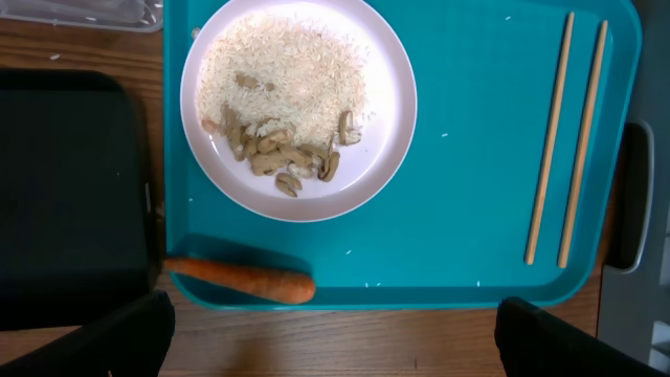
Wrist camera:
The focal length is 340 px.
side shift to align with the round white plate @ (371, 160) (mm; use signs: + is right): 31
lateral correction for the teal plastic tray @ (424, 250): right
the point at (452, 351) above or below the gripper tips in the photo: below
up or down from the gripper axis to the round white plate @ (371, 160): down
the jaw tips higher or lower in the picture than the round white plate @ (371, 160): lower
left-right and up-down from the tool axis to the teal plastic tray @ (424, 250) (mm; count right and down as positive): [85, 125]
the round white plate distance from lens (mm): 298
